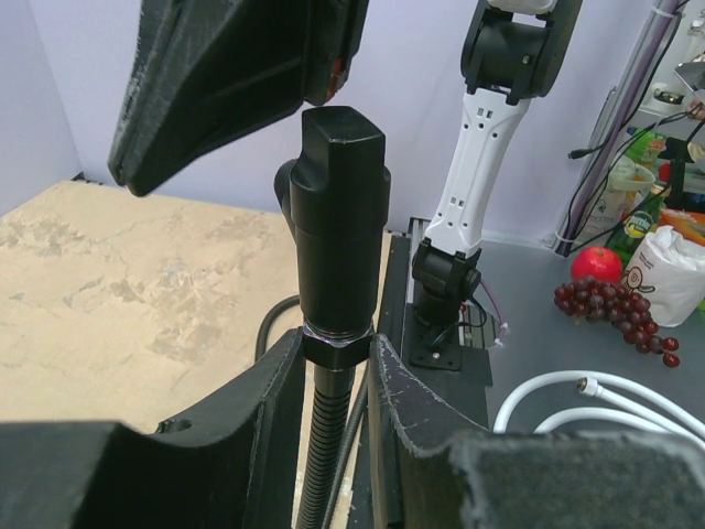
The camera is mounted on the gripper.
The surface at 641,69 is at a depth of 64.4 cm.
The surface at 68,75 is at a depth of 83.0 cm.
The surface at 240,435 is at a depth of 6.4 cm.
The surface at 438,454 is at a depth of 3.8 cm.
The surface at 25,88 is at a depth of 78.0 cm.
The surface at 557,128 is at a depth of 74.3 cm.
